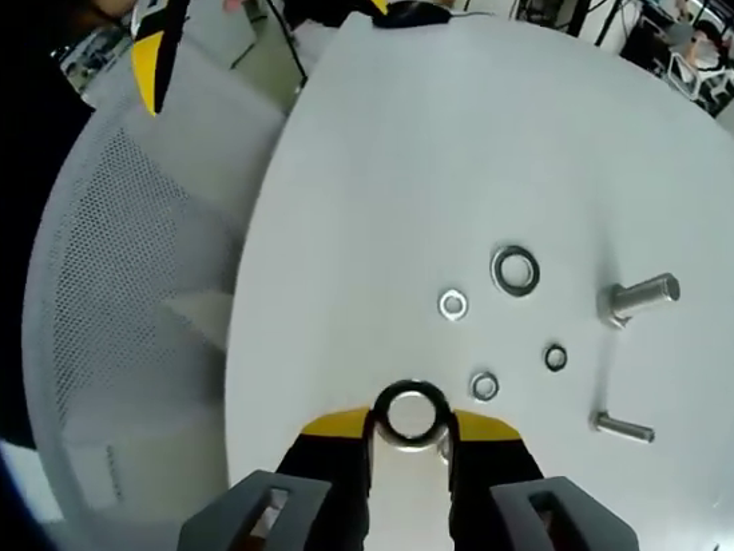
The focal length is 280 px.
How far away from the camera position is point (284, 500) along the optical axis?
0.051m

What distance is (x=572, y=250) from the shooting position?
16.5 cm

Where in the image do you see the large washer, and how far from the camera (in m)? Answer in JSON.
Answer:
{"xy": [409, 415], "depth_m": 0.156}

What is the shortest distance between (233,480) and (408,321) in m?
0.186

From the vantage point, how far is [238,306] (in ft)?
0.639

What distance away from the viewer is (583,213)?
6.70 inches

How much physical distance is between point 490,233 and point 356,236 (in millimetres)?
91

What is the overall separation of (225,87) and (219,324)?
0.684ft

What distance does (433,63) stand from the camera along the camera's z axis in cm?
24.0

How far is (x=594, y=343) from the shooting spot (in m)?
0.145

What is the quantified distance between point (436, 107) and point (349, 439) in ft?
0.835

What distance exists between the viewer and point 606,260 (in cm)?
15.8

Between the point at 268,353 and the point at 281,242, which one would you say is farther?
the point at 281,242

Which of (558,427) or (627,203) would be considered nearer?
(558,427)

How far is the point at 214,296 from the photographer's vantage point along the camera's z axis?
0.207m

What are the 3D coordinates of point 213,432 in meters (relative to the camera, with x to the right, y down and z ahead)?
(-0.130, 0.124, 0.181)

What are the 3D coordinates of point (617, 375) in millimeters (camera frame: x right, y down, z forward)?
(176, 70, 134)

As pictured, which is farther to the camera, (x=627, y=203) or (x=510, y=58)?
(x=510, y=58)
